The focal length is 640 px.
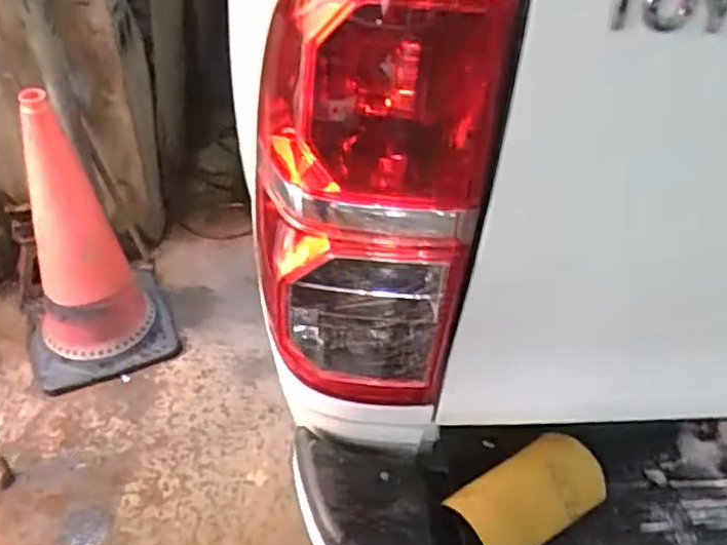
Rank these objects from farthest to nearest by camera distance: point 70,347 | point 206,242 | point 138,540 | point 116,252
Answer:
point 206,242, point 70,347, point 116,252, point 138,540

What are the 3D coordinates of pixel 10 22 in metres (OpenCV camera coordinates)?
(-0.837, -0.595, 1.506)

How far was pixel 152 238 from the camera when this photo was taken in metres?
2.10

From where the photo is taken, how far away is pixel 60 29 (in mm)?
1599

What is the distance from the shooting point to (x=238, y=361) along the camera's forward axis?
178.3cm

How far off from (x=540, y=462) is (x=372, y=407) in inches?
6.68

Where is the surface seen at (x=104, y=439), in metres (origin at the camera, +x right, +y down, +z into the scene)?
(-0.646, 0.417, 1.606)

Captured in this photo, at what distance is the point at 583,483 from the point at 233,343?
1369 millimetres

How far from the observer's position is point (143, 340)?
1.80 m

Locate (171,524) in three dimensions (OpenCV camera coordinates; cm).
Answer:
(-42.6, 56.2, 143.6)

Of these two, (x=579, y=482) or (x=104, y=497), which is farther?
(x=104, y=497)

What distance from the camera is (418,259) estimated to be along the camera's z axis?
446mm

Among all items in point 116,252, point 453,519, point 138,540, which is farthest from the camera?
point 116,252

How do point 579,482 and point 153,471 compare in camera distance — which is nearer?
point 579,482

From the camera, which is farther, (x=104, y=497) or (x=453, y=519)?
(x=104, y=497)

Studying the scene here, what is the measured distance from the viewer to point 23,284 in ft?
6.21

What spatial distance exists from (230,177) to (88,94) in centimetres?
68.4

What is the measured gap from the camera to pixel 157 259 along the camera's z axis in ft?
6.86

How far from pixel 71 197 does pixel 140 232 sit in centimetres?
56.3

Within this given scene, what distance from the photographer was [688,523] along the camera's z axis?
60.2 centimetres

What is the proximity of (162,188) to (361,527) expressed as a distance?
1.84 metres

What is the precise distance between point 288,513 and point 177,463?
0.30m

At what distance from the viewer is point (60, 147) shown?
1.41 metres
